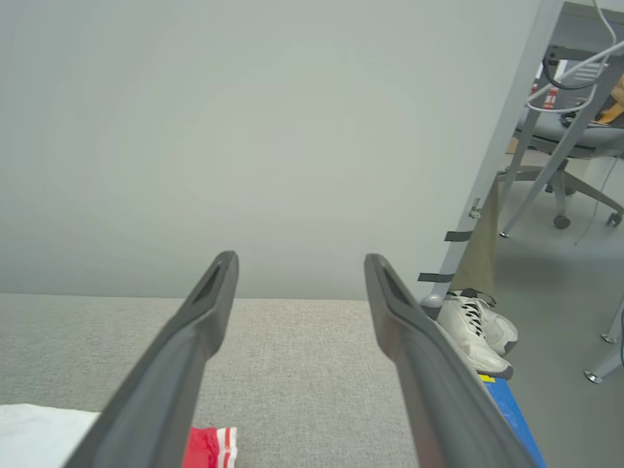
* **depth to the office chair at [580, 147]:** 145.8 cm.
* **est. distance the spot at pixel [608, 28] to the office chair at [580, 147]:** 123.7 cm.
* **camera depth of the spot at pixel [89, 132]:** 44.1 cm.
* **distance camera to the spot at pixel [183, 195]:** 50.0 cm.
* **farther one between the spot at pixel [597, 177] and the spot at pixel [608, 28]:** The spot at pixel [597, 177].
